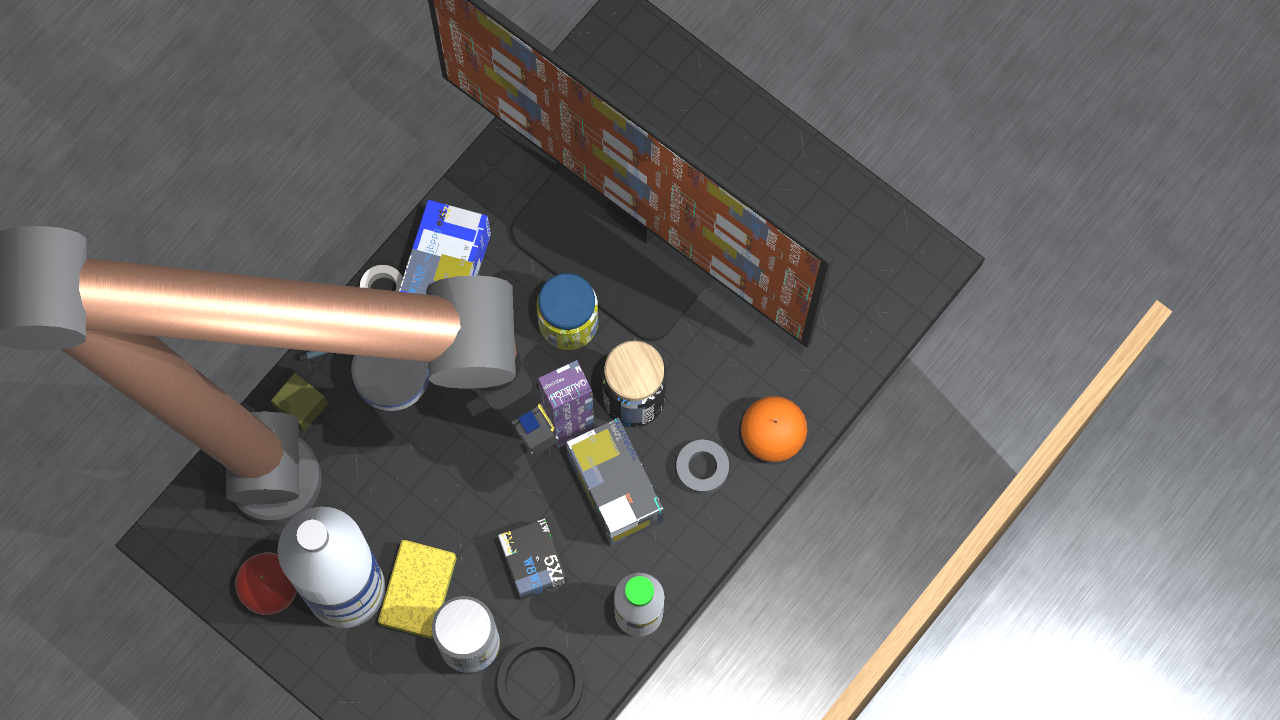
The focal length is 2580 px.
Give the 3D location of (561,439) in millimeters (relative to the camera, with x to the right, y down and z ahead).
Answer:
(-86, 88, 2842)

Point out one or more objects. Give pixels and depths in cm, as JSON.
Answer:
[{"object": "box", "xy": [567, 402], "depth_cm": 269.7}]

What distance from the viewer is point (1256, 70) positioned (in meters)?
3.772

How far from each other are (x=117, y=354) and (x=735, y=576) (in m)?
1.488

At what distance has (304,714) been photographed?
3.526 m

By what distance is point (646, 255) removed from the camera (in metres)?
2.925

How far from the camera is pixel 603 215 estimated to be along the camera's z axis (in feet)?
9.636

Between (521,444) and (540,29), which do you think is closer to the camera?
(521,444)

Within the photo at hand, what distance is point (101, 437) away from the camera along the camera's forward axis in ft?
11.887

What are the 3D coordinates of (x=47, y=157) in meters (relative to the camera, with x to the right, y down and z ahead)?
(-0.856, -0.293, 3.728)

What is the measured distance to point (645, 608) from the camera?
8.888 feet

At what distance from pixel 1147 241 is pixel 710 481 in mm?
1117

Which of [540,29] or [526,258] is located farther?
[540,29]

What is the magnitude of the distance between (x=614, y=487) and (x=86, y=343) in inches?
30.04

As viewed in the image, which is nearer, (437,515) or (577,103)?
(577,103)

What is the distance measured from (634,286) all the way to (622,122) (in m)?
0.384

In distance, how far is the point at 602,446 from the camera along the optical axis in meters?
2.803

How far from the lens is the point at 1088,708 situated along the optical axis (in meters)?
3.534
